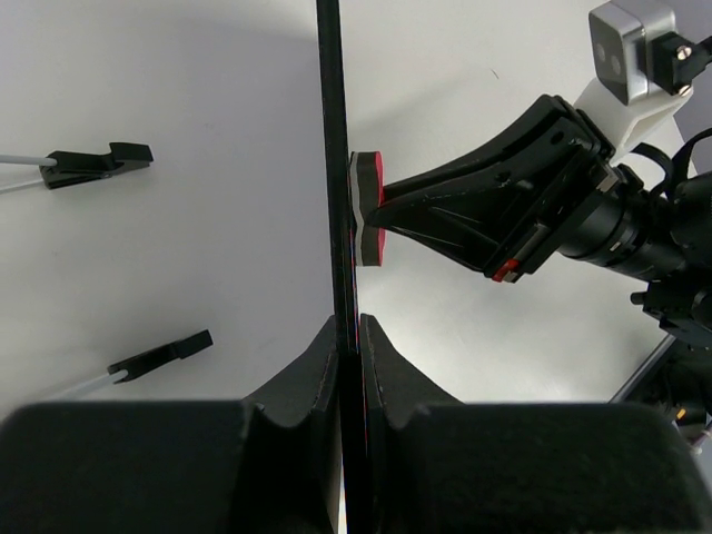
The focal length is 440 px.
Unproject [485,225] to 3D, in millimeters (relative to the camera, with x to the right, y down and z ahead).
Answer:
(78, -30, 268)

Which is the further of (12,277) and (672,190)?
(12,277)

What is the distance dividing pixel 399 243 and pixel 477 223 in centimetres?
16.2

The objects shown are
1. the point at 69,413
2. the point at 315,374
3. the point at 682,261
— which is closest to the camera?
the point at 69,413

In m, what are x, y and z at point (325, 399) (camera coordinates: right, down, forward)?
(-0.006, 0.023, 0.079)

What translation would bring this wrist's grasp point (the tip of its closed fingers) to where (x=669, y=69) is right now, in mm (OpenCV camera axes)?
(148, -114, 55)

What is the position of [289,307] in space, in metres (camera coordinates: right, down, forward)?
(-0.059, 0.029, 0.378)

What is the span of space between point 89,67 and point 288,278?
0.730 feet

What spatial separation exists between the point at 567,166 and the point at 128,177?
0.307m

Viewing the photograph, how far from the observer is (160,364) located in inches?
12.58

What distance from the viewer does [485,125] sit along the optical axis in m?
0.485

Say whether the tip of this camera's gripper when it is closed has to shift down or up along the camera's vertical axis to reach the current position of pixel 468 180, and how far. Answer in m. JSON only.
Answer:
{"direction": "up", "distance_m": 0.072}

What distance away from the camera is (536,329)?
1.618 feet

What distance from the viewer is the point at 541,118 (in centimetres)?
25.4

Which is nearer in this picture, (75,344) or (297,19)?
(75,344)

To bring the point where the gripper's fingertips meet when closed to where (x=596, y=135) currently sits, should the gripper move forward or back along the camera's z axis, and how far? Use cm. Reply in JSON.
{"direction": "forward", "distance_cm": 9.5}

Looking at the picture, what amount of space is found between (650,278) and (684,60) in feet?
0.478

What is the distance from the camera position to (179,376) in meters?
0.339

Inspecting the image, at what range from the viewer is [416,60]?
1.511 feet

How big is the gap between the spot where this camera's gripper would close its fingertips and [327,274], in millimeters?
247

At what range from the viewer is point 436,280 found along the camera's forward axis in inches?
17.38

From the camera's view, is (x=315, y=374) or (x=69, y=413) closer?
(x=69, y=413)

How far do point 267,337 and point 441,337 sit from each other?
17.5cm

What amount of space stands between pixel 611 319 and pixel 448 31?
399 millimetres

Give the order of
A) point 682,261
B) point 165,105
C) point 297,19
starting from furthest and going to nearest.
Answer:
point 297,19 > point 165,105 > point 682,261

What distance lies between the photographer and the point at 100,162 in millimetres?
310

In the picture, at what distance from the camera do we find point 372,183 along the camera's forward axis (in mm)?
267
